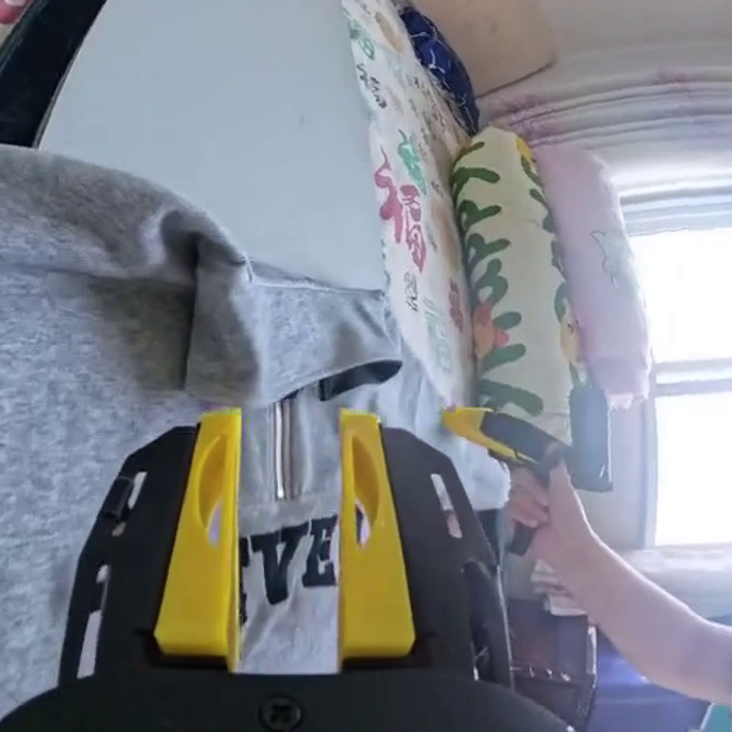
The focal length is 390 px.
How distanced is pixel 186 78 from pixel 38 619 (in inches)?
20.26

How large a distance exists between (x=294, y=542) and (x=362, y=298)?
290mm

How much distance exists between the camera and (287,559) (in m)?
0.357

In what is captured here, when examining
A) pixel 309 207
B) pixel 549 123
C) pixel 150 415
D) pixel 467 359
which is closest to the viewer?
pixel 150 415

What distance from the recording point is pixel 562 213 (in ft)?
4.403

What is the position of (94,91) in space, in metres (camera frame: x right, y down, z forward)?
(-0.219, -0.251, 0.239)

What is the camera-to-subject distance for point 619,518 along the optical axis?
5.070ft

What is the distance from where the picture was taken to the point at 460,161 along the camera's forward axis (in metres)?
1.396

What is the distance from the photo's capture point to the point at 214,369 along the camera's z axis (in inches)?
11.39

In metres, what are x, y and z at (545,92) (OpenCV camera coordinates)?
(1.114, -1.591, 1.903)

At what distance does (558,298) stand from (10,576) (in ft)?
4.623

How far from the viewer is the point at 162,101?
30.5 centimetres

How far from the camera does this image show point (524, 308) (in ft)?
3.913

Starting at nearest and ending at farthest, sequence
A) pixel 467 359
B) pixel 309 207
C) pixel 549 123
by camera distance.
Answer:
pixel 309 207 < pixel 467 359 < pixel 549 123

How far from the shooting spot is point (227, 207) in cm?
36.7

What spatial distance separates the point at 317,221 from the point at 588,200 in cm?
130.8

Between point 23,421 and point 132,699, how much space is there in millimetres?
220

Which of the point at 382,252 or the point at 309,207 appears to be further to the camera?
the point at 382,252

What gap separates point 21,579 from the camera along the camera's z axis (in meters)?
0.150

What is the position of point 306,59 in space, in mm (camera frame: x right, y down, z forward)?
(-79, -560, 589)

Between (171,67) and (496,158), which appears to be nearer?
(171,67)

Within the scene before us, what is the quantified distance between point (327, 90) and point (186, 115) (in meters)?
0.409

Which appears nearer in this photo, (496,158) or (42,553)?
(42,553)
